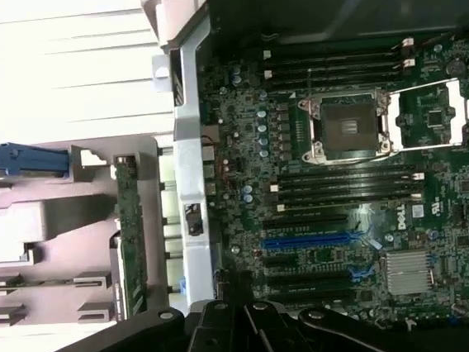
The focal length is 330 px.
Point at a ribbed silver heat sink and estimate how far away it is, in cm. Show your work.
Location: (408, 272)
Edge pixels: (406, 251), (409, 294)
Apparent size = √((409 - 406)² + (294 - 251)²) = 43 px
Physical size ≈ 4.6 cm
Depth = focal length × physical size / apparent size = 330 × 4.6 / 43 = 35.3 cm
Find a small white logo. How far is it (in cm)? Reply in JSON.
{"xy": [436, 209], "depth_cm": 34.2}
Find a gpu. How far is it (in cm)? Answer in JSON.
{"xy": [130, 232], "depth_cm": 30.7}
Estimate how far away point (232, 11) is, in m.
0.267
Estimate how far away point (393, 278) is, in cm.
33.8
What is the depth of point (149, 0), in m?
0.201
